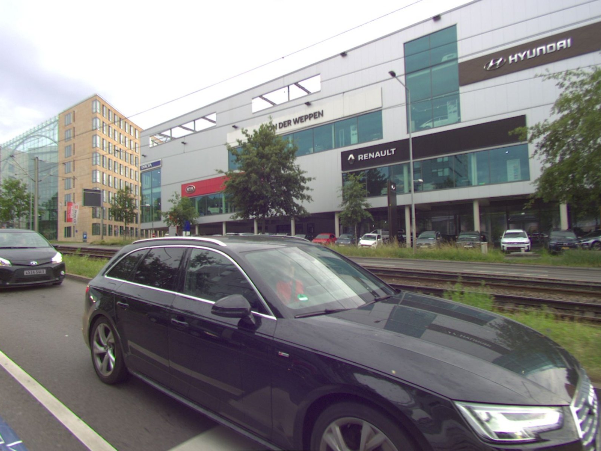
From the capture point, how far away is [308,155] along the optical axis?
43046 mm

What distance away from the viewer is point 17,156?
2726cm

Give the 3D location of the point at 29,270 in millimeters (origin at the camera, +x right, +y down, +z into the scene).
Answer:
(-6472, 1053, 8643)

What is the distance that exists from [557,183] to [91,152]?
77.2 m

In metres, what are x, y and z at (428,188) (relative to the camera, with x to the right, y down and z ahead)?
(11.68, -3.26, 34.98)

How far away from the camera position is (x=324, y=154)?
41688mm

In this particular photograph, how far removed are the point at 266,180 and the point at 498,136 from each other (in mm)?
20616

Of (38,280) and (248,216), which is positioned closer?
(38,280)

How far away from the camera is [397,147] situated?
120 ft

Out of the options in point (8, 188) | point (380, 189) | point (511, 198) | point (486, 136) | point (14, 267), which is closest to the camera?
point (14, 267)

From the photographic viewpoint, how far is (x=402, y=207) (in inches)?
1717

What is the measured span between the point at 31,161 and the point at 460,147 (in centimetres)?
3560

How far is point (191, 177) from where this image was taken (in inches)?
2183

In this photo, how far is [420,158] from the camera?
1395 inches

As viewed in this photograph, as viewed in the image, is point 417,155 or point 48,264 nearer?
point 48,264

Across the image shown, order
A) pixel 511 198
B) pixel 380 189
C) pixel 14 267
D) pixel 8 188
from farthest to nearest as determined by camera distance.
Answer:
1. pixel 8 188
2. pixel 380 189
3. pixel 511 198
4. pixel 14 267

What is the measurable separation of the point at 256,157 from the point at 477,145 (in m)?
18.9

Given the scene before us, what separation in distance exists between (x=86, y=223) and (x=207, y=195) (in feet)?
119

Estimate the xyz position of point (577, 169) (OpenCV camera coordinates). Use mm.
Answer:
(13112, -2567, 18455)

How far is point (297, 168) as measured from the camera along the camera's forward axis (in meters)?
35.5

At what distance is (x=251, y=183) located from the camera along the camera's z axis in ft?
104

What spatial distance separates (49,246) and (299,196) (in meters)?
26.4

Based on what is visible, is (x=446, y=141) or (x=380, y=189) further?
(x=380, y=189)
